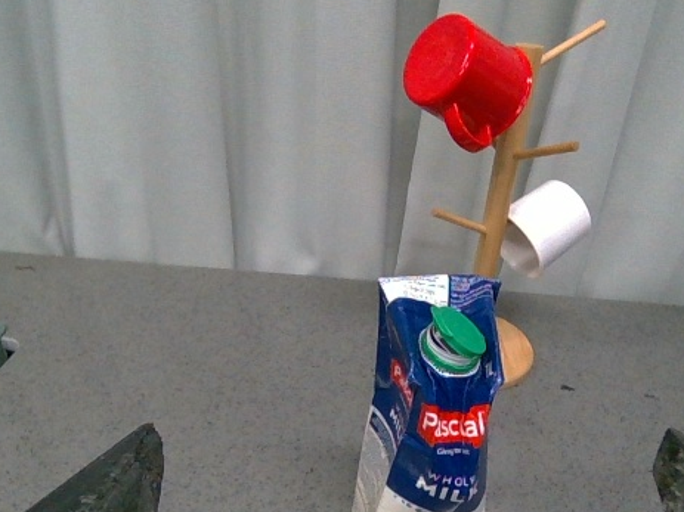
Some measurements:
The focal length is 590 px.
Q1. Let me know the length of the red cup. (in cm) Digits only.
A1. 9.3

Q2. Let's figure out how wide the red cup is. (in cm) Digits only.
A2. 6.6

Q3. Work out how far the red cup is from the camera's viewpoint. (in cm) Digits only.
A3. 40.6

